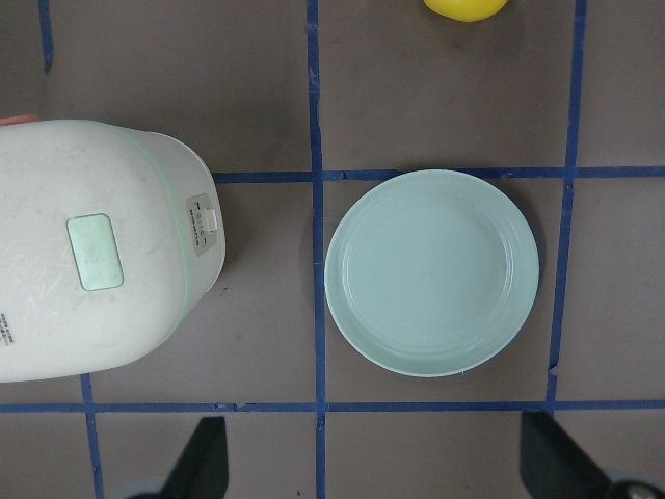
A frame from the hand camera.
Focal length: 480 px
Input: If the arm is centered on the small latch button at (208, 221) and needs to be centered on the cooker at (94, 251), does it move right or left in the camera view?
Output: Left
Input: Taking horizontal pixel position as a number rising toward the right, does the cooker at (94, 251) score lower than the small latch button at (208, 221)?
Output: Yes
